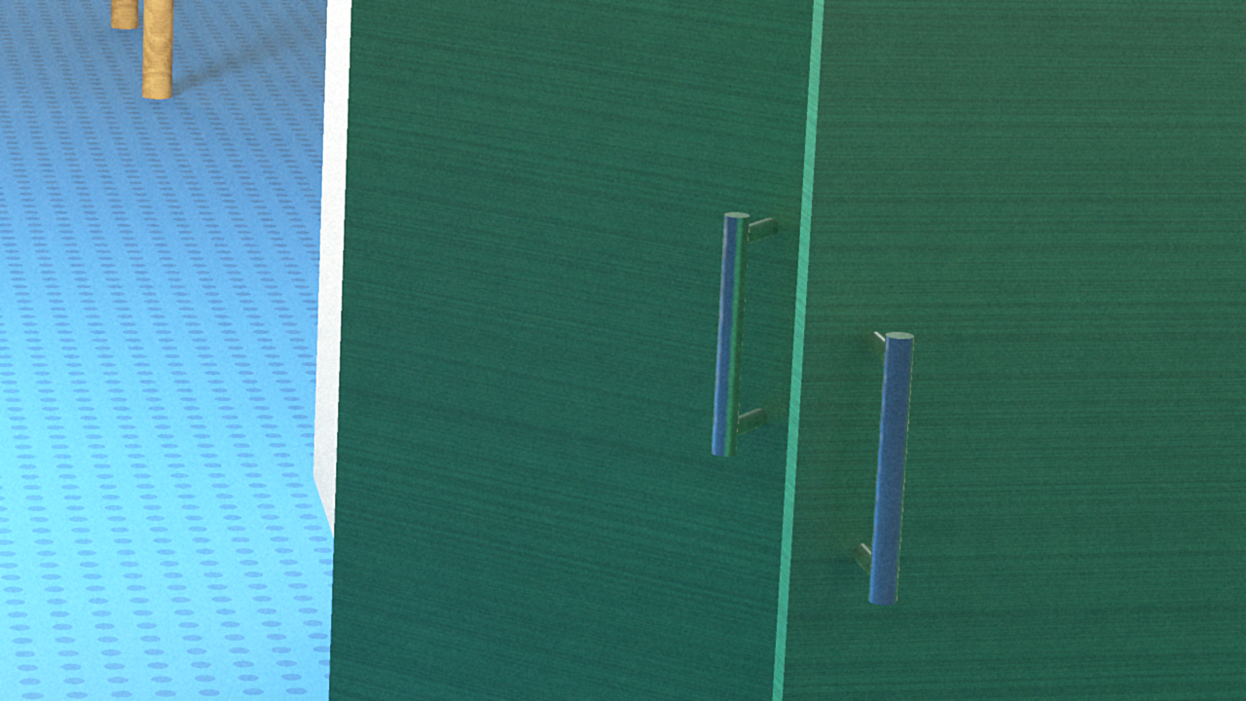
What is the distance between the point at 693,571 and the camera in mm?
1862

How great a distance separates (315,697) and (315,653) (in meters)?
0.08

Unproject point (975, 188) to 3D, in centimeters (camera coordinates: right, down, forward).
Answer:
(13.6, -6.2, 160.8)

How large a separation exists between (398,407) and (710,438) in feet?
0.55

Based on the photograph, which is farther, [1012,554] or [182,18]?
[182,18]

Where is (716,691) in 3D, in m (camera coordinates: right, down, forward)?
(0.042, 0.152, 1.867)

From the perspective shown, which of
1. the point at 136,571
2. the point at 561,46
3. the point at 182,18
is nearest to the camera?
the point at 561,46

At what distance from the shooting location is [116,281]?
3.21 metres

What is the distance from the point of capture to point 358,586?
1.96 meters

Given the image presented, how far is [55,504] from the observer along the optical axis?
2622 mm

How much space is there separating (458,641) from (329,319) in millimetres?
703

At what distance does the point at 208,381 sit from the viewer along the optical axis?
2936 mm

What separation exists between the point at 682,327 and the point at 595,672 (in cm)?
17.1

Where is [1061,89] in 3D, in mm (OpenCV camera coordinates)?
(168, -100, 1606)

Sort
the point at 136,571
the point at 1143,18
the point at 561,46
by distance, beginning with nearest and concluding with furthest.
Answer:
the point at 1143,18 < the point at 561,46 < the point at 136,571

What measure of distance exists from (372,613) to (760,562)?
0.22 metres

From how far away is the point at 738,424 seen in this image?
1.81m

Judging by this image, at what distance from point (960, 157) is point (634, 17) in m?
0.26

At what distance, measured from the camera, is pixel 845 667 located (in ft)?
5.40

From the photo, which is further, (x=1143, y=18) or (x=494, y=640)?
(x=494, y=640)

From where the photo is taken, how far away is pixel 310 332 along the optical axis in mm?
3088

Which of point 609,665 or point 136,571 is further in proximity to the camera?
point 136,571

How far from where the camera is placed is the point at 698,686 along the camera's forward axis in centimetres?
187.2
